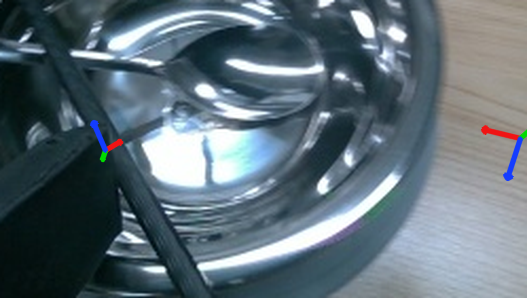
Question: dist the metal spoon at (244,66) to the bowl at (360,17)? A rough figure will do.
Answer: About 4 cm apart.

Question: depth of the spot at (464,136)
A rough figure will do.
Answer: Roughly 16 cm from the viewpoint.

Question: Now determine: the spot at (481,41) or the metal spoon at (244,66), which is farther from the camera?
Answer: The spot at (481,41), it's more distant.

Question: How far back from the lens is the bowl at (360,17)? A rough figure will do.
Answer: About 14 cm.

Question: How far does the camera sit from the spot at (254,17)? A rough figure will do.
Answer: The camera is 17 cm from the spot at (254,17).

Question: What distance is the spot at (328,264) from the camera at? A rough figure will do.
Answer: Maybe 14 cm.

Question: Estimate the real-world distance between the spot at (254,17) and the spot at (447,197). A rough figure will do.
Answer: They're about 9 cm apart.

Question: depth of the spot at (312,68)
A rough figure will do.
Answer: About 15 cm from the camera.

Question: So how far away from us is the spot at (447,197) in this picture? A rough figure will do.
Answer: Around 15 cm.

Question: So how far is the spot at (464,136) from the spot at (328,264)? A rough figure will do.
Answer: My estimate is 7 cm.

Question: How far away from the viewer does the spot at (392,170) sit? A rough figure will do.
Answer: I'd say 11 cm.

